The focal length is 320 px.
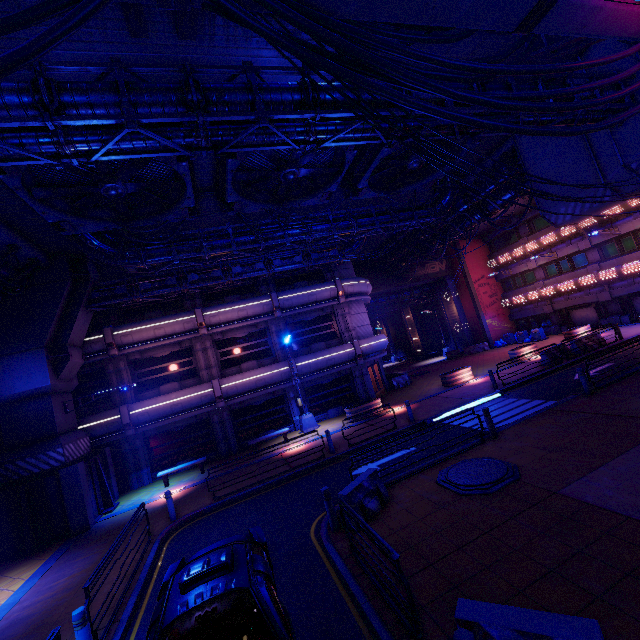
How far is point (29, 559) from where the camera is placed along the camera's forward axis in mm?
12188

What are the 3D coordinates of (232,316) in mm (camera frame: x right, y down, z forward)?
(-5712, -228, 20891)

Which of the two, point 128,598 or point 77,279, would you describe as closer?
point 128,598

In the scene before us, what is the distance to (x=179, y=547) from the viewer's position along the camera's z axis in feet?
33.3

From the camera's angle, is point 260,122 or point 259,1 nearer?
point 259,1

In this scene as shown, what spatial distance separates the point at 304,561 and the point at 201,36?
13.0 m

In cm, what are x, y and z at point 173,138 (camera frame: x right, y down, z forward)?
(-302, -375, 661)

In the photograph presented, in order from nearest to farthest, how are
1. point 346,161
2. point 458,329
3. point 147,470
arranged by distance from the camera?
point 346,161, point 147,470, point 458,329

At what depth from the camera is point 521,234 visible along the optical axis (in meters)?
33.0

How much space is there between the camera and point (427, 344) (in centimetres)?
4478

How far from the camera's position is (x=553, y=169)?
15.4 m

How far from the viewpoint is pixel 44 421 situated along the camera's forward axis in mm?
14617

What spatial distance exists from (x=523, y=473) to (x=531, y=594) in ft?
13.2

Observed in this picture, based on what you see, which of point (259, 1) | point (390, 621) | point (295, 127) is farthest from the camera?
point (295, 127)

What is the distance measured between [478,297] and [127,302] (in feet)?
109

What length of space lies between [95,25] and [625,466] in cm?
1561

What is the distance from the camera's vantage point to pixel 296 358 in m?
21.6

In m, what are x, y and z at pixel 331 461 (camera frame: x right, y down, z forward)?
(0.50, 6.18, 13.98)

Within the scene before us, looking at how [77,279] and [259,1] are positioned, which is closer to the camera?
[259,1]

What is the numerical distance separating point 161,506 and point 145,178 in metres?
13.4

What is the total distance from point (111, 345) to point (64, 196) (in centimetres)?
998

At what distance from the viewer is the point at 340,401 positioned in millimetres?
23062

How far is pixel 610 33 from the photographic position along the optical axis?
17.9ft
